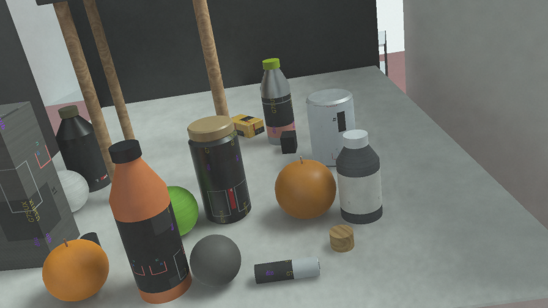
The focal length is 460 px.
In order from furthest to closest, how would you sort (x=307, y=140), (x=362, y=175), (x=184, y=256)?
(x=307, y=140)
(x=362, y=175)
(x=184, y=256)

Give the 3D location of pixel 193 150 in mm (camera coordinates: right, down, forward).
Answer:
(-103, -5, 592)

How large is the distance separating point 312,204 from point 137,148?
229 mm

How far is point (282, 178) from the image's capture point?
1.939 ft

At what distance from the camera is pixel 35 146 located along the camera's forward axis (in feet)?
1.920

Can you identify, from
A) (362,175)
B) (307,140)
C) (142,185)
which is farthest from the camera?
(307,140)

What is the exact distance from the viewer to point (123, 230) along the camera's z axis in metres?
0.471

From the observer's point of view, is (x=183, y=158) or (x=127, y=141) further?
(x=183, y=158)

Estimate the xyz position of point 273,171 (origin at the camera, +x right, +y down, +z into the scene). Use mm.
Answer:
(-1, 29, 761)

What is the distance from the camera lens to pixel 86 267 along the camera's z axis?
503mm

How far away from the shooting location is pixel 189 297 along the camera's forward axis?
505 millimetres

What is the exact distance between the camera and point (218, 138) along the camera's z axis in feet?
1.904

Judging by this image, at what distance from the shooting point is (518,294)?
1.444 ft

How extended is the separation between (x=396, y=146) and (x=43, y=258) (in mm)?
555

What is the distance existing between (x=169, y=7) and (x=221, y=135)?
735 mm

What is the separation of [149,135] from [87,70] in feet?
1.202

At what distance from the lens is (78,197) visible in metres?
0.708

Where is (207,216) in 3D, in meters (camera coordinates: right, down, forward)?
(-0.093, 0.087, 0.639)

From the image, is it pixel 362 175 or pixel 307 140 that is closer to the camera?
pixel 362 175

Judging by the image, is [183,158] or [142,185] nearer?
[142,185]

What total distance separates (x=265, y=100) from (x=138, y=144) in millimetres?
399

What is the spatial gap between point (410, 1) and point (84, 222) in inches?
36.23

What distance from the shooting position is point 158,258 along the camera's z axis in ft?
1.582
